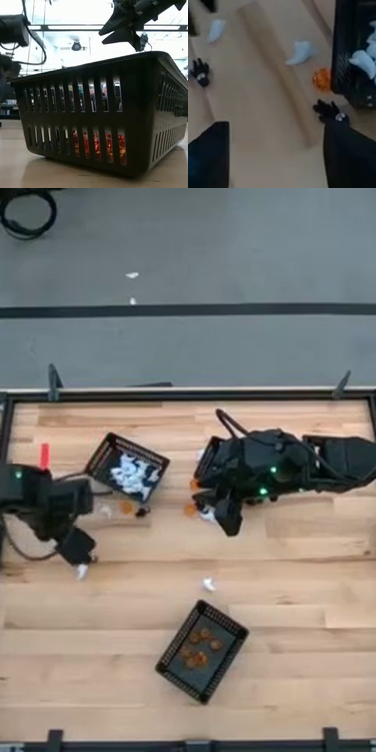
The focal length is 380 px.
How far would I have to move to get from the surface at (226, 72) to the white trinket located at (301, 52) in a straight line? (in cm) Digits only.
8.1
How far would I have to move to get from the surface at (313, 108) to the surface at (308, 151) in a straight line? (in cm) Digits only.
4.0
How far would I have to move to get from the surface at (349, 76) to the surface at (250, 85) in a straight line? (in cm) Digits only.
10.1
